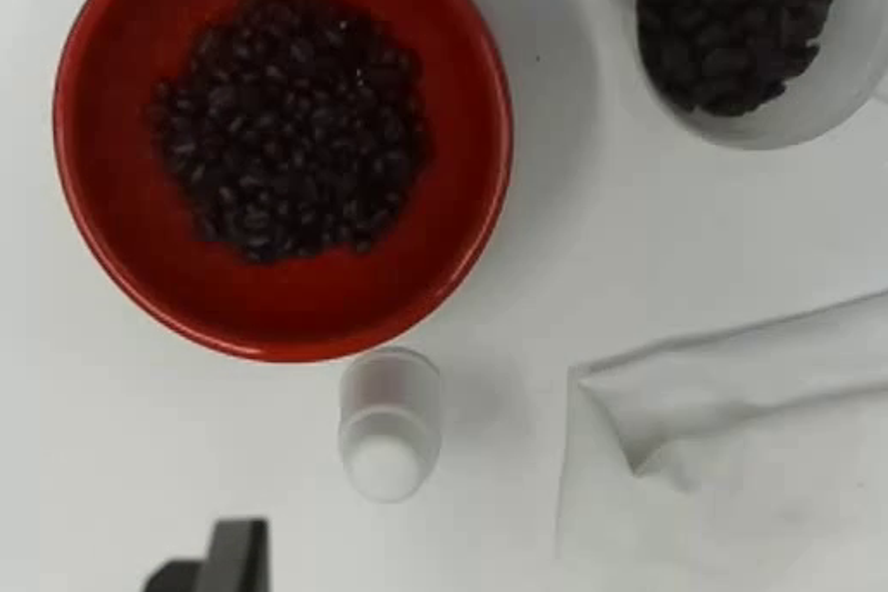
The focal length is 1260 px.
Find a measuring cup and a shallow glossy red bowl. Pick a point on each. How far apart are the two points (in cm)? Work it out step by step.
Measuring cup: at (880, 52), depth ≈ 40.1 cm
Shallow glossy red bowl: at (297, 311), depth ≈ 49.0 cm
Gap in the image plane ≈ 20.4 cm
Depth gap = 49.0 - 40.1 = 8.9 cm
Total distance = √(gap in the image plane² + depth gap²) = √(20.4² + 8.9²) = 22.3 cm
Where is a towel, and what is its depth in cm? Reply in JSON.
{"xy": [780, 487], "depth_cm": 50.0}
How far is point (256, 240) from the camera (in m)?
0.498
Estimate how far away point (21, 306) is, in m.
0.531
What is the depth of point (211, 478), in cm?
55.6
